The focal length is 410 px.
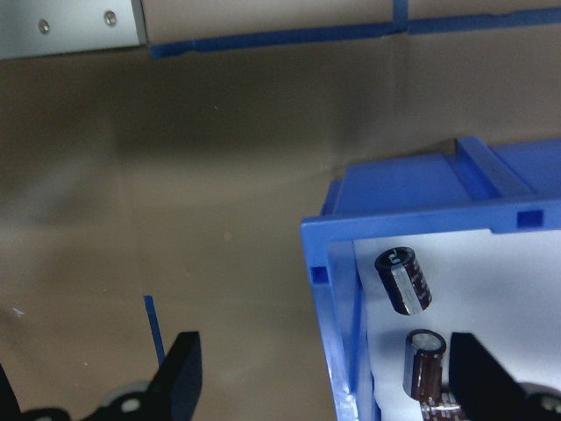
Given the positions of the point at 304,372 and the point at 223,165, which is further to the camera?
the point at 304,372

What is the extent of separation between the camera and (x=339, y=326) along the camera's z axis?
0.21m

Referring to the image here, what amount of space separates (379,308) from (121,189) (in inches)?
9.93

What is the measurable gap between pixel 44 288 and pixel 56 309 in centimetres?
2.8

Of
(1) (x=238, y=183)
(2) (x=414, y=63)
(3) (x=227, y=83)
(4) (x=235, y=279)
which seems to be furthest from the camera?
(4) (x=235, y=279)

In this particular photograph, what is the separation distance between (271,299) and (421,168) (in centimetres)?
19.0

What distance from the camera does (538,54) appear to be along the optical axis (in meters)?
0.27

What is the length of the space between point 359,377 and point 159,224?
0.22m

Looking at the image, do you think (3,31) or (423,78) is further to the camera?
(3,31)

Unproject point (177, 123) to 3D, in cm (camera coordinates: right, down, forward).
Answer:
(-8.9, -7.3, 33.8)

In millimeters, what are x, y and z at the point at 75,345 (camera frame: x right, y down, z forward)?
(-240, 154, 466)

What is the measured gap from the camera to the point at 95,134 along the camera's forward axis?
1.172 ft

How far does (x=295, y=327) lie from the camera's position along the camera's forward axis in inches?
15.40

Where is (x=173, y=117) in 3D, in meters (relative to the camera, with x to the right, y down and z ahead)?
(-0.092, -0.078, 0.337)

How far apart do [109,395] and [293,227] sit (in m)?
0.33

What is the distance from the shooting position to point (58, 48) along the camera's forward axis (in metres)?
0.33

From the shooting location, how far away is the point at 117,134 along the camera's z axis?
1.158 feet

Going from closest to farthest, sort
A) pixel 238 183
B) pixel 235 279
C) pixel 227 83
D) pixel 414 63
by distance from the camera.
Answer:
pixel 414 63 → pixel 227 83 → pixel 238 183 → pixel 235 279

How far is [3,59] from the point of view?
0.34 meters

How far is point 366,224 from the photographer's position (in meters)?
0.19

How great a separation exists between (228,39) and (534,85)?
21.8cm

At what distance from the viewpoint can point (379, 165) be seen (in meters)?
0.30

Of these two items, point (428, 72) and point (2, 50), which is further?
point (2, 50)
